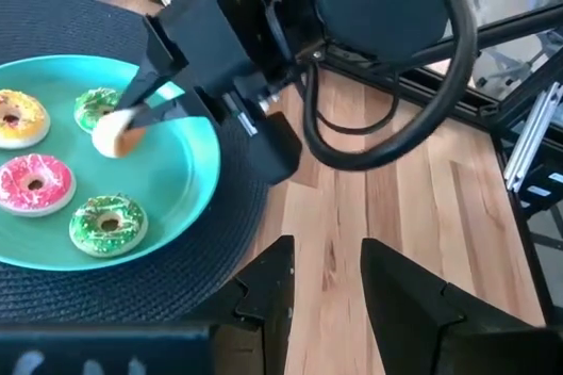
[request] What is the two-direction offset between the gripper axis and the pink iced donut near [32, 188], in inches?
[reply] left by 8.2 inches / down by 1.0 inches
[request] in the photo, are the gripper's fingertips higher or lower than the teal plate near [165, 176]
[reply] lower
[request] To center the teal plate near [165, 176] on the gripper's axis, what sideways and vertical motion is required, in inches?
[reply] left by 5.2 inches / down by 1.3 inches
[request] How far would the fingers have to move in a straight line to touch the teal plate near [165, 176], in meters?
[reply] 0.237 meters
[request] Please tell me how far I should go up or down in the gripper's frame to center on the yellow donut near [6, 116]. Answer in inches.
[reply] up by 0.8 inches
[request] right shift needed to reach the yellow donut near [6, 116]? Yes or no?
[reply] no
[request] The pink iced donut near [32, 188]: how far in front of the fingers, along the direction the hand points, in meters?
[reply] 0.137 meters
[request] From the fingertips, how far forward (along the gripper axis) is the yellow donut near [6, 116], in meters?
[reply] 0.176 meters
